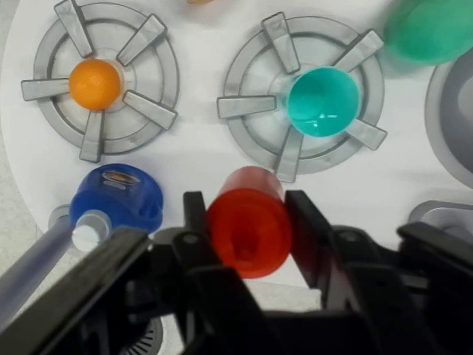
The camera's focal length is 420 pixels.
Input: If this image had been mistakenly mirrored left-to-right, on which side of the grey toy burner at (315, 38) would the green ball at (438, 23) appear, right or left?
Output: left
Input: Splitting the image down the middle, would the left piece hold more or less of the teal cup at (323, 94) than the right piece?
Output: less
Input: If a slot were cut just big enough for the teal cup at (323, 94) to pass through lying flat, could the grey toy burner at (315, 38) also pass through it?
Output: no
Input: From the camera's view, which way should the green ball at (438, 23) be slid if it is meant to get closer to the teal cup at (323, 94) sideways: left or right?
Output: left
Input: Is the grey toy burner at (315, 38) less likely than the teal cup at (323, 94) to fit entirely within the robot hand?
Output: yes
